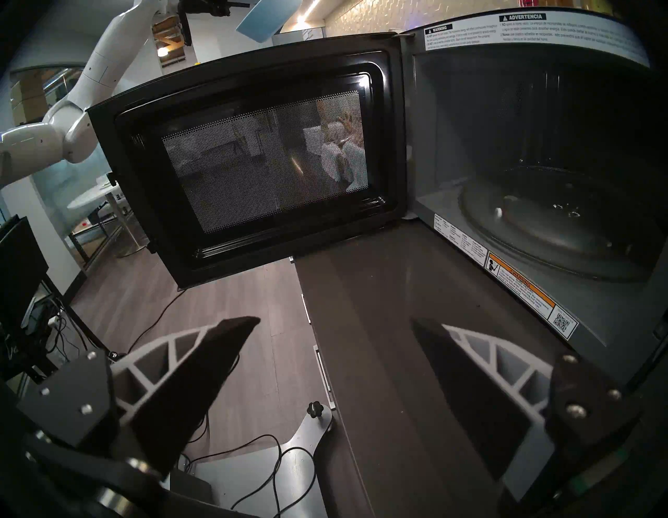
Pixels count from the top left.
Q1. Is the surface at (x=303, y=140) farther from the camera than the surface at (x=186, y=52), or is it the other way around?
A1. surface at (x=186, y=52)

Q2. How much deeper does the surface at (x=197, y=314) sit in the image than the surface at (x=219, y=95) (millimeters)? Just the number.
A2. 1316

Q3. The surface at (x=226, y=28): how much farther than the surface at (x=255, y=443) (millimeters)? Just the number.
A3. 2499

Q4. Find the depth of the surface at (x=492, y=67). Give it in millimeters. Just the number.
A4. 355

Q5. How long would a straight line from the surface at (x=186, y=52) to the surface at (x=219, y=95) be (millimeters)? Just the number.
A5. 4931

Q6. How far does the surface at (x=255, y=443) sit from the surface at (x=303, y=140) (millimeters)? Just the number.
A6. 1124

